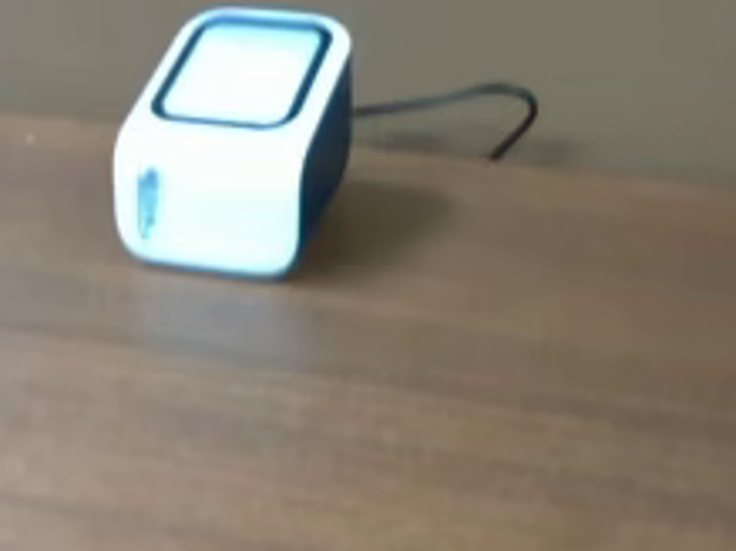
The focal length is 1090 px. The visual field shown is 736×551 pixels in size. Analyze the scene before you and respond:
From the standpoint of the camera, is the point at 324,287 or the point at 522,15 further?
the point at 522,15

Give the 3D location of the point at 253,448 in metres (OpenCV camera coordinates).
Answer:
(-0.040, 0.063, 0.394)

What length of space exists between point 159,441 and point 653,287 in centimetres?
23.1

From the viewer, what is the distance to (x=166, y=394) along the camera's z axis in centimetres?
42.6

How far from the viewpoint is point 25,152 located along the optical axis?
0.646m

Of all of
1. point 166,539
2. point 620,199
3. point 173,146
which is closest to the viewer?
point 166,539

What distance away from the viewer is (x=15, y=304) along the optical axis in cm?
49.1

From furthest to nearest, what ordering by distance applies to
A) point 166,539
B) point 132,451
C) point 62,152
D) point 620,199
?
point 62,152 → point 620,199 → point 132,451 → point 166,539

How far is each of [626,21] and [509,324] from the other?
209mm

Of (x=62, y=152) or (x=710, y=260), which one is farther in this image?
(x=62, y=152)

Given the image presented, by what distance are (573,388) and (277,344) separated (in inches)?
4.87

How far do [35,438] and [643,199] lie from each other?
33.3cm

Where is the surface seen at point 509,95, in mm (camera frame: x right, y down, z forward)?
(81, -101, 620)

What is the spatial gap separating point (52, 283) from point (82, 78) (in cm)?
23.1

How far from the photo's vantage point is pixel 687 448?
15.22 inches

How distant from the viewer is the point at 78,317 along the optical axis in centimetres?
47.8

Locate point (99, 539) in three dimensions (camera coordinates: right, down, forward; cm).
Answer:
(-8.6, 8.5, 35.3)

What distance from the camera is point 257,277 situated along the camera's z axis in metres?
0.507

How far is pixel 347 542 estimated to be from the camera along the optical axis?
349mm

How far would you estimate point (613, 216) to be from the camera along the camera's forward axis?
1.821 feet

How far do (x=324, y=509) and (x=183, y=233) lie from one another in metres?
0.186

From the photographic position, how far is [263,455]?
39.0cm

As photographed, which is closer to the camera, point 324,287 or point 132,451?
point 132,451
